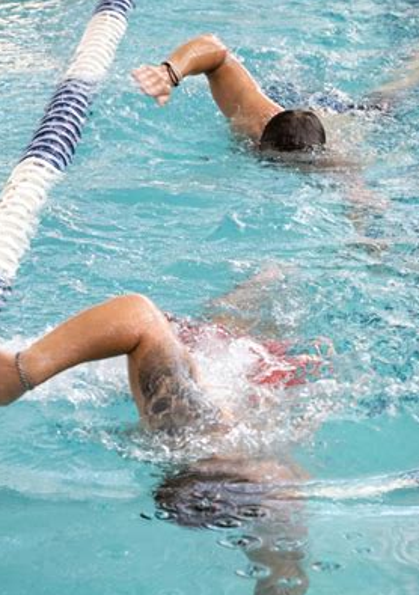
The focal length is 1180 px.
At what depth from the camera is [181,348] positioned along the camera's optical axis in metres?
2.52

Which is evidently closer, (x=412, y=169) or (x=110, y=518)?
(x=110, y=518)

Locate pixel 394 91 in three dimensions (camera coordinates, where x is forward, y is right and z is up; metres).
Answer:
(5.24, 0.81, 0.91)

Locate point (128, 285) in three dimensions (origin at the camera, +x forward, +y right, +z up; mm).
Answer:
(3686, -251, 37)

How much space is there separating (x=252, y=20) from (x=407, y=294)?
3144 mm

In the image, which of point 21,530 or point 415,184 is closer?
point 21,530

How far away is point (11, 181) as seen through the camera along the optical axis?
3872mm

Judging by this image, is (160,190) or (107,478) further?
(160,190)

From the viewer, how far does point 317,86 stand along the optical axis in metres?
5.40

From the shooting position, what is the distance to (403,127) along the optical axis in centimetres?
488

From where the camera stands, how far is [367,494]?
8.37 feet

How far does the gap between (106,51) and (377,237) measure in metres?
1.94

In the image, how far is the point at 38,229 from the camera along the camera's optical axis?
13.0 ft

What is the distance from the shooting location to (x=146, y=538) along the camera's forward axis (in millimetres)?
2402

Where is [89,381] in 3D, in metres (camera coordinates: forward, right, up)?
(3.04, -0.31, -0.22)

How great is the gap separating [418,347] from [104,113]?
2197 mm

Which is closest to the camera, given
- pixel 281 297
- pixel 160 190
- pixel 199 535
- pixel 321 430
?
pixel 199 535

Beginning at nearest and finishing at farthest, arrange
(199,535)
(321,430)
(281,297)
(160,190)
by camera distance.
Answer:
(199,535) < (321,430) < (281,297) < (160,190)

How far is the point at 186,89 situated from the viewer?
17.1 ft

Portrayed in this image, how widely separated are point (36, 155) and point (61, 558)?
6.92 ft

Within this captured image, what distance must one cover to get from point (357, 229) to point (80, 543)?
1936 millimetres

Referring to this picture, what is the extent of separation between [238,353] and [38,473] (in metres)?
0.62

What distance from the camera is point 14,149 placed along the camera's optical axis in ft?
15.2
